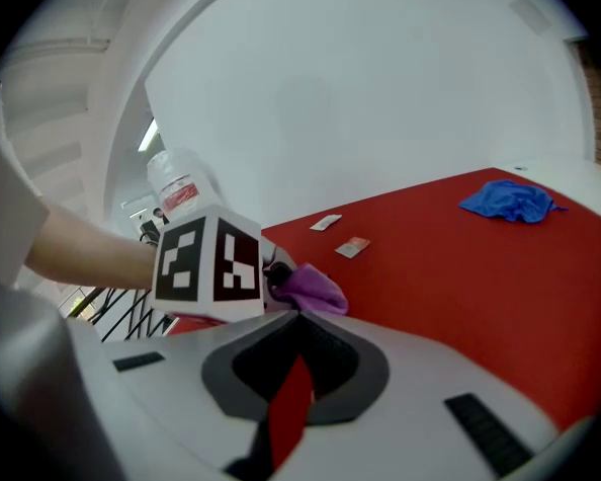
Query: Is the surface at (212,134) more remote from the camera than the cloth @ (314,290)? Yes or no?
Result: Yes.
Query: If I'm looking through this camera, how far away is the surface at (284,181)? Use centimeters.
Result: Roughly 65.6 centimeters.
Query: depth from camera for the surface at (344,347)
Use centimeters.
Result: Roughly 6.5 centimeters.
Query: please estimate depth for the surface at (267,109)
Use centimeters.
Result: Roughly 50.7 centimeters.
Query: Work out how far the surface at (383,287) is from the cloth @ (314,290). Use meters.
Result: Roughly 0.125 meters.
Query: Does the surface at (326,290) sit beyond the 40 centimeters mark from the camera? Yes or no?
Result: No.
